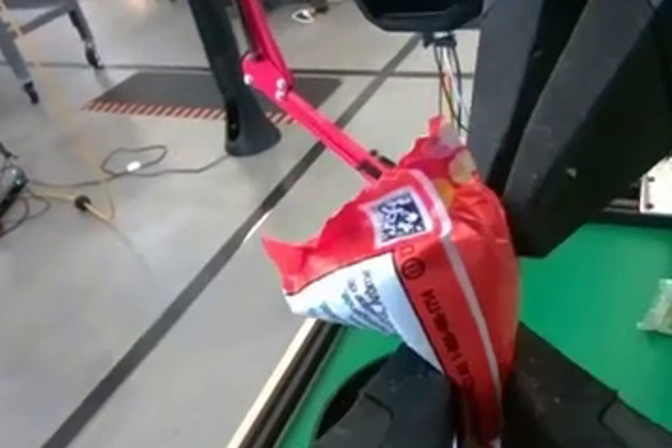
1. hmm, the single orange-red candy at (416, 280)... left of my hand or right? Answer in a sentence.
From the hand's current position, the single orange-red candy at (416, 280) is to the left.
